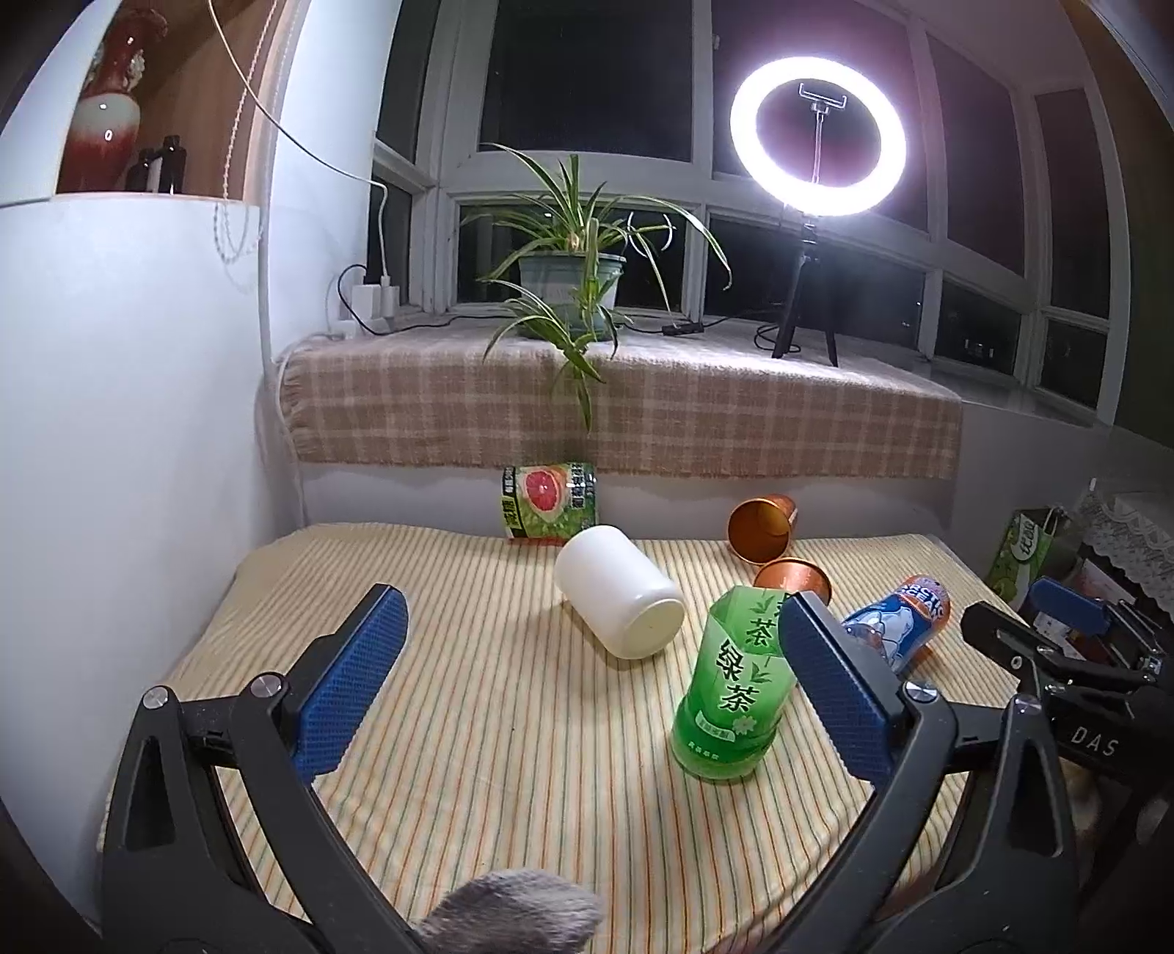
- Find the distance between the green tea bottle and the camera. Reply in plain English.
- Depth: 199 millimetres.
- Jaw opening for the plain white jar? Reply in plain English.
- Looks like 67 millimetres.
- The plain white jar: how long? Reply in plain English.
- Probably 113 millimetres.
